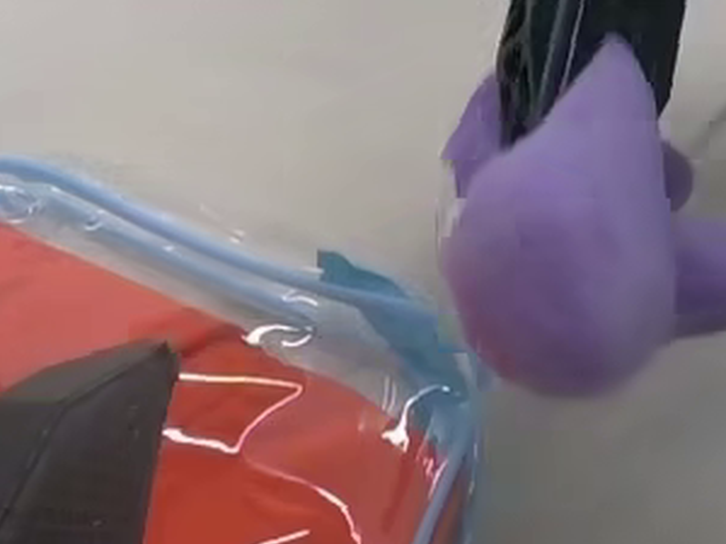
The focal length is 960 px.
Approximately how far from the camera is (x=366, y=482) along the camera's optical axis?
0.242m

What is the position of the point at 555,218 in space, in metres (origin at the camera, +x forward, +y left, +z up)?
(0.152, -0.031, 0.008)

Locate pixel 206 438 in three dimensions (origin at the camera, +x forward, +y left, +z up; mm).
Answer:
(250, 40, -43)

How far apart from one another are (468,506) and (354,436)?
0.113 ft

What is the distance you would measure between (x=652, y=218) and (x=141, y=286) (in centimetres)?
16.6

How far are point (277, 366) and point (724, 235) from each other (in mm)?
131

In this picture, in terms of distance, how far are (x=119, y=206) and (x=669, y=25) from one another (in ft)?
0.564

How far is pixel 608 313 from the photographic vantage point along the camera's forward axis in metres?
0.154

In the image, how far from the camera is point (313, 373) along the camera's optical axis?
0.863 ft

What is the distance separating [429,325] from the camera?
10.40 inches

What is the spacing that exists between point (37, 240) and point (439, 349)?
12.4 centimetres

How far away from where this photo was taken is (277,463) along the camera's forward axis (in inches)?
9.66

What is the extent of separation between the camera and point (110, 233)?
296 mm

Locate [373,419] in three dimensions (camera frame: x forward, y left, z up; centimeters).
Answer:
(25.4, -0.3, -3.9)

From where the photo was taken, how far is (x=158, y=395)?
9.7cm

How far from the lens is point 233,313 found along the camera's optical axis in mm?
278

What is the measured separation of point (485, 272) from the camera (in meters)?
0.155
